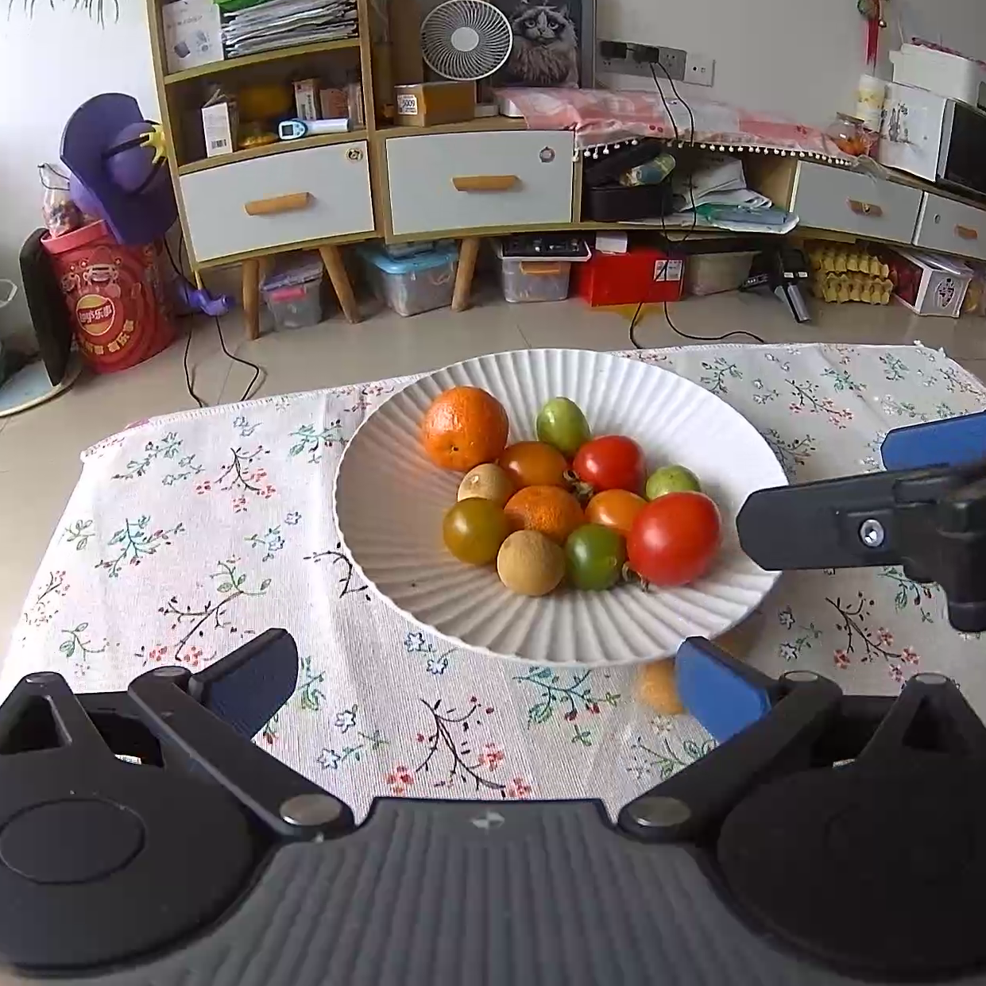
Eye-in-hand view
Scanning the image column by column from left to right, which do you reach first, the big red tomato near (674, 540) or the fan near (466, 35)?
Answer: the fan
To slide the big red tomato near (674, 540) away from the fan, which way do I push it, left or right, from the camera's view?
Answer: right
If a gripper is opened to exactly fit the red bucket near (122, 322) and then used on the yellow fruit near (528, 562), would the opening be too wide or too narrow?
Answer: too wide
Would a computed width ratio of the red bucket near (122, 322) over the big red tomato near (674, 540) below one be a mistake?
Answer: yes
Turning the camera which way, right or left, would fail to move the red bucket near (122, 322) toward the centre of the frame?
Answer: right
